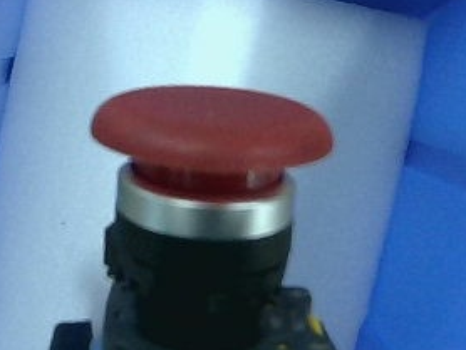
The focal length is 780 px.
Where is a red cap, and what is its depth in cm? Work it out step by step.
Position in the image: (217, 144)
Opposite edges: (95, 137), (331, 150)
Size in pixels = sqrt((331 - 95)^2 + (150 - 137)^2) = 236 px
Physical size ≈ 4.2 cm
Depth = focal length * physical size / size in pixels = 780 * 4.2 / 236 = 13.9 cm
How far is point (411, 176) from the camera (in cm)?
33.3
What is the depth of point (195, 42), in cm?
33.5
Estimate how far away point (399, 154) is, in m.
0.341
